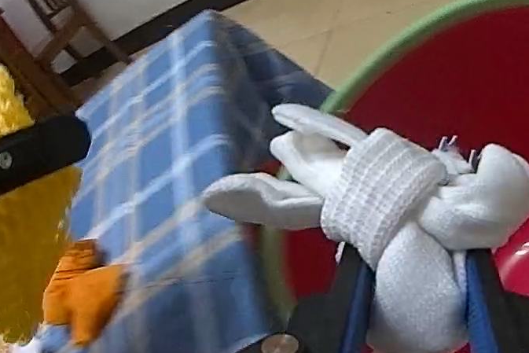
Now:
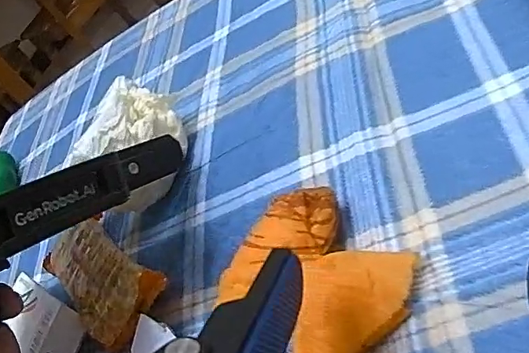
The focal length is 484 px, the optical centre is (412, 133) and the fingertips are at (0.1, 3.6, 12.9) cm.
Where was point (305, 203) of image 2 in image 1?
[77, 247]
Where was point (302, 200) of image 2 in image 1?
[76, 247]
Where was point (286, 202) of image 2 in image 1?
[69, 247]
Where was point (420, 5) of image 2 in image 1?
[162, 119]
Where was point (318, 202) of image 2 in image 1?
[84, 246]
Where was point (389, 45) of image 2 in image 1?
[142, 150]
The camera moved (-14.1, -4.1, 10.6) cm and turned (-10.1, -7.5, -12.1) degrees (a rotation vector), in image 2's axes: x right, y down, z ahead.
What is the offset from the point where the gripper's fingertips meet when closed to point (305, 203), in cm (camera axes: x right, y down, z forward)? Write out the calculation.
In image 1: (77, 247)
Lens distortion: too large to triangulate
Depth by eye ~ 16.7 cm
Right of the camera = (x - centre x) * depth / focal length = (305 - 412) * 16.7 / 484 = -3.7 cm
Down from the camera = (y - centre y) * depth / focal length = (203 - 133) * 16.7 / 484 = 2.4 cm
Offset = (right, down, depth) - fingertips = (-3.7, 2.4, 16.7) - (0.1, 3.6, 12.9) = (-3.8, -1.2, 3.8) cm
Would the fingertips close on that exact spot? no
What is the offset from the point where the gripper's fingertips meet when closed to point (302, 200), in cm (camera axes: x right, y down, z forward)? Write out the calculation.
In image 1: (76, 247)
Lens distortion: too large to triangulate
Depth by eye ~ 16.7 cm
Right of the camera = (x - centre x) * depth / focal length = (302 - 412) * 16.7 / 484 = -3.8 cm
Down from the camera = (y - centre y) * depth / focal length = (200 - 133) * 16.7 / 484 = 2.3 cm
Offset = (right, down, depth) - fingertips = (-3.8, 2.3, 16.7) - (0.1, 3.6, 12.9) = (-3.9, -1.3, 3.8) cm
Would the fingertips close on that exact spot? no
